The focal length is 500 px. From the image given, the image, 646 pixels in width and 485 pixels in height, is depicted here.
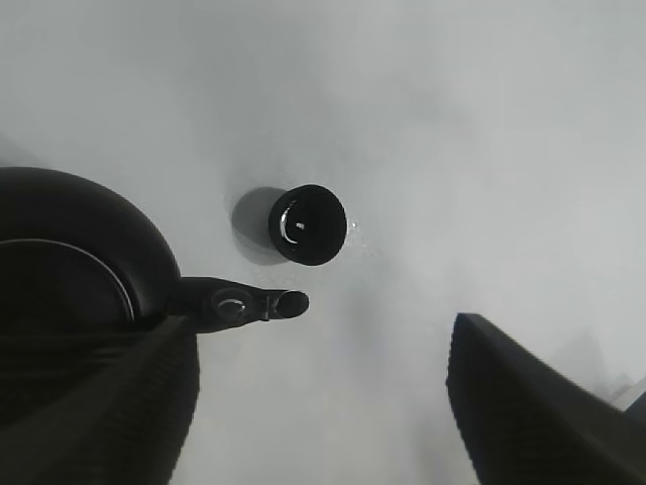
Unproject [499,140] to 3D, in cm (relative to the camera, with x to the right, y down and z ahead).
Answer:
(15.9, -7.1, 44.8)

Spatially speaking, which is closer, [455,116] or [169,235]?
[169,235]

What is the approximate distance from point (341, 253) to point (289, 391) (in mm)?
101

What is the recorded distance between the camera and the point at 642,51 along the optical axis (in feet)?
1.85

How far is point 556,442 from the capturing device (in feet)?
0.24

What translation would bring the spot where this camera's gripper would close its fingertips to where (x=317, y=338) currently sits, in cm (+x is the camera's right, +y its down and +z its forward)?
(-0.3, 5.1, 22.6)

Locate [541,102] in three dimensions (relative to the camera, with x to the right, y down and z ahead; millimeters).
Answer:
(209, -112, 476)

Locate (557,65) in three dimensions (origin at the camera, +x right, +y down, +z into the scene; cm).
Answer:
(23.1, -15.2, 49.1)

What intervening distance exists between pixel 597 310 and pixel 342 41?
36.1 centimetres

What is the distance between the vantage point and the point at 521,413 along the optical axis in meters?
0.09

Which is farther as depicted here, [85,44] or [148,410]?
[85,44]

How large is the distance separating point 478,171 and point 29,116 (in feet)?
1.10

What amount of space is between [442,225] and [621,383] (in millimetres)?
282

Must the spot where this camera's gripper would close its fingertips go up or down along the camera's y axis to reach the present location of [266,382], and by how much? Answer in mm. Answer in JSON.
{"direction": "down", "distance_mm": 74}

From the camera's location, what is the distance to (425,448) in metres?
0.39

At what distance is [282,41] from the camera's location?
1.151ft

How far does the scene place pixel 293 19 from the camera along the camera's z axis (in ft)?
1.17

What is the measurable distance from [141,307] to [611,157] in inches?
19.59

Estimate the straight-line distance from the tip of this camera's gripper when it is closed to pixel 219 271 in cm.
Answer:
20.5

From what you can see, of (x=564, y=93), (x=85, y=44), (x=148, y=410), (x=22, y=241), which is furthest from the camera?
(x=564, y=93)

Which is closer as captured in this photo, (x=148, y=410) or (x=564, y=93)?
(x=148, y=410)

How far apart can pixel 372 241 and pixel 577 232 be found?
0.787 feet

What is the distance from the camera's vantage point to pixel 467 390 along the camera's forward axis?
0.11 metres

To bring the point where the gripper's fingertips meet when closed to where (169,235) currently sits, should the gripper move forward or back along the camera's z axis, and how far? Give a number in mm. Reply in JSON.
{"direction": "forward", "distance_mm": 181}

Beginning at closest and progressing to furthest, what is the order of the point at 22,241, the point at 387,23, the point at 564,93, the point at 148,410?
1. the point at 148,410
2. the point at 22,241
3. the point at 387,23
4. the point at 564,93

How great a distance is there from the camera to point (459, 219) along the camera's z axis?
1.374 ft

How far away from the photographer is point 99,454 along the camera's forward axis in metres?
0.07
